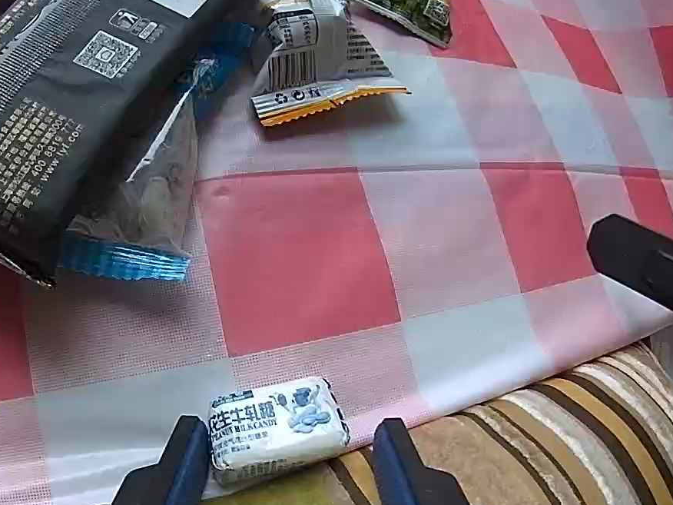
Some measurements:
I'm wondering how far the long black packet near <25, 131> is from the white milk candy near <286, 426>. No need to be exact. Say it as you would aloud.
four inches
